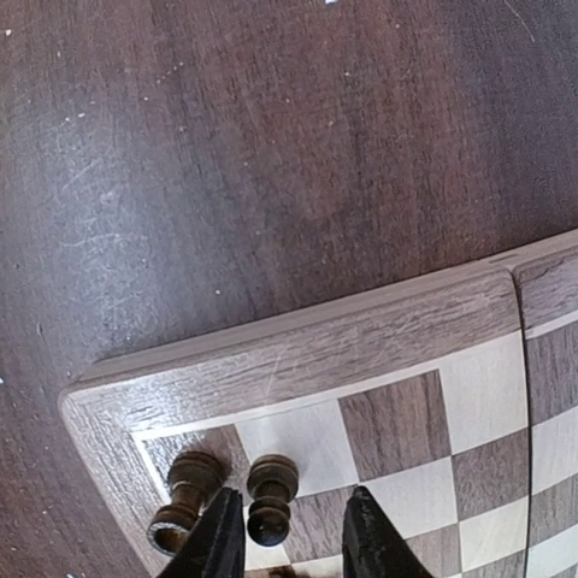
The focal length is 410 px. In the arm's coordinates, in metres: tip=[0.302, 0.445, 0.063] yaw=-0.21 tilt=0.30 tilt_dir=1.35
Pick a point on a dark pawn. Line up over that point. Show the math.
Dark pawn: pixel (271, 494)
Spot straight below the gripper: (292, 496)
Gap right in the picture ≈ -0.006 m
Gap up in the picture ≈ -0.002 m
Picture right, in the arm's axes = (cos(yaw), sin(yaw)) = (cos(-0.21), sin(-0.21)) = (0.978, -0.208)
Picture up, in the arm's axes = (-sin(yaw), cos(yaw)) = (0.208, 0.978)
Move = gap right × picture right + gap up × picture up = -0.006 × (0.978, -0.208) + (-0.002) × (0.208, 0.978) = (-0.006, -0.001) m
Goal = tip + move = (0.302, 0.445) + (-0.006, -0.001) = (0.296, 0.444) m
Distance to move = √((-0.006)² + (-0.001)²) = 0.006 m
Already lined up (within 0.02 m)? 0.006 < 0.02, so yes
